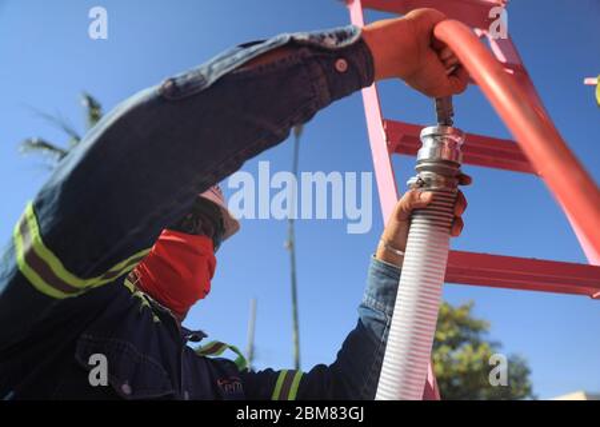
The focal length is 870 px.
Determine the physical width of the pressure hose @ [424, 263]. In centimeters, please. 5.8 cm
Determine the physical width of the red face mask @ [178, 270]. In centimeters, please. 17.5 cm
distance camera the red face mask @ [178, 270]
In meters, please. 1.985 m
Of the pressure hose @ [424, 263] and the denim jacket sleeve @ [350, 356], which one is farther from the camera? the denim jacket sleeve
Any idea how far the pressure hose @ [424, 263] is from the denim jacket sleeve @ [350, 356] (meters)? 0.596 m
